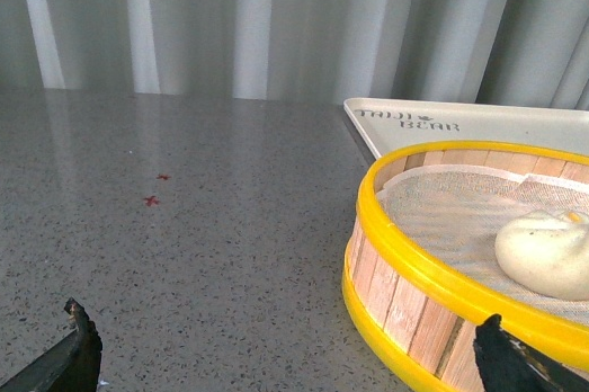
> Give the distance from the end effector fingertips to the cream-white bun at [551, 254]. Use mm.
About 206 mm from the cream-white bun at [551, 254].
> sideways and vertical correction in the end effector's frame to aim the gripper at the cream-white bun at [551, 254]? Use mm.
Go 155 mm right and 53 mm down.
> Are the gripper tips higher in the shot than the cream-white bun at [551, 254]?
No.
